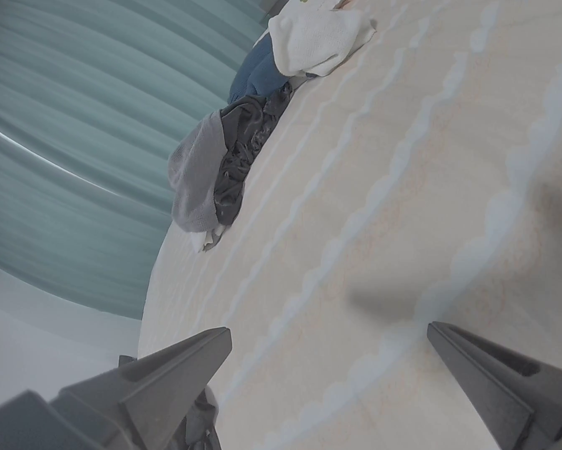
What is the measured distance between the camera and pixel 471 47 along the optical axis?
0.096 m

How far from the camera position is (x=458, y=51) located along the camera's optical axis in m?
0.106

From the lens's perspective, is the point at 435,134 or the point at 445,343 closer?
the point at 445,343

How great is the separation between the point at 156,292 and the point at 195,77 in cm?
127.9

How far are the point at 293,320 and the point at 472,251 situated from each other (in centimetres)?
13.6

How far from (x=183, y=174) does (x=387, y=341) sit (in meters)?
0.353

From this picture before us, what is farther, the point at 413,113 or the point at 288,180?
the point at 288,180

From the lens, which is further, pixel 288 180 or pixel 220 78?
pixel 220 78

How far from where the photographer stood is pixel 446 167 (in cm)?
10.0

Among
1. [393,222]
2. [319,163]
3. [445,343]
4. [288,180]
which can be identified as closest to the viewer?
[445,343]

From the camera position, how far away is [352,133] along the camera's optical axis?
0.604 ft

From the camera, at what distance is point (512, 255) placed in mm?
61

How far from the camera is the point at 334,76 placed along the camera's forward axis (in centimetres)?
26.5

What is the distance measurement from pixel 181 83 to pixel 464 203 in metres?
1.643

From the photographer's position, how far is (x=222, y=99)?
135.0cm

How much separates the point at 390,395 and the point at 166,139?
1731 millimetres

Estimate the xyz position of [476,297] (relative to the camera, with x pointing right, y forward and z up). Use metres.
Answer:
(0.086, 0.069, -0.034)

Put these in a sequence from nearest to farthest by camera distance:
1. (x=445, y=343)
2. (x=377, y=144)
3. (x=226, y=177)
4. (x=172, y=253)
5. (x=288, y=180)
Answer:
(x=445, y=343), (x=377, y=144), (x=288, y=180), (x=226, y=177), (x=172, y=253)

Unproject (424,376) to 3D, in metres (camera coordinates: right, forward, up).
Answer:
(0.065, 0.076, -0.074)

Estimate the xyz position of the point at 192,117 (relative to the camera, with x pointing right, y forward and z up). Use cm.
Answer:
(-62.5, 137.5, 71.8)

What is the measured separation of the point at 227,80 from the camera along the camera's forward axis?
50.63 inches

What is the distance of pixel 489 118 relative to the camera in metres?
0.081

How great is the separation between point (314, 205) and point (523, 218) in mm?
157
